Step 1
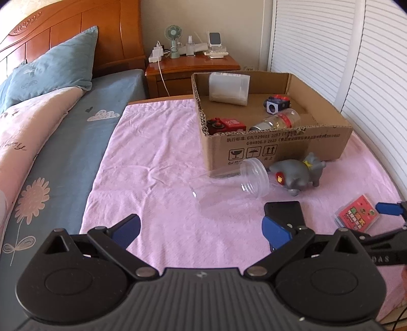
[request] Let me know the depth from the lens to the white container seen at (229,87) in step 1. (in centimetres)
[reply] Approx. 35.9 centimetres
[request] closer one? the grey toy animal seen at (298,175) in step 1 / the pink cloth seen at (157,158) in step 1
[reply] The grey toy animal
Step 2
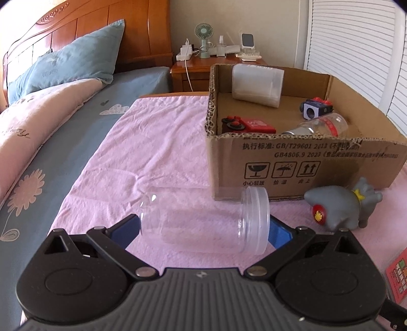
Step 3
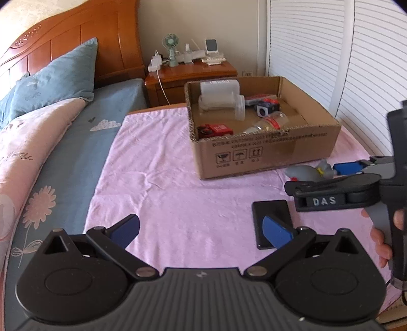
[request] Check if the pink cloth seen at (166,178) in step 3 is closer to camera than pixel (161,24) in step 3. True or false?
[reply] True
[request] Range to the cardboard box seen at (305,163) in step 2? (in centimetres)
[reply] Approx. 14.1 centimetres
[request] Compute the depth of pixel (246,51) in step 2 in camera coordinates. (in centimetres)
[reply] Approx. 86.1 centimetres
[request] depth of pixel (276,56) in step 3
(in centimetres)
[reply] Approx. 100.3 centimetres
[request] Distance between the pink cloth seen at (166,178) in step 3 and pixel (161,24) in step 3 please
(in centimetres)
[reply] Approx. 113.9 centimetres
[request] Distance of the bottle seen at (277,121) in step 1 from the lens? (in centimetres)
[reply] Approx. 26.6 centimetres
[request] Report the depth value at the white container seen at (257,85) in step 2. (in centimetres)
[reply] Approx. 27.3 centimetres
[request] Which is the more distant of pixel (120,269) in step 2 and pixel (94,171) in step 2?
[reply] Pixel (94,171) in step 2
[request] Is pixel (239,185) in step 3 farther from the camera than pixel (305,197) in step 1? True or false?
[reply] True
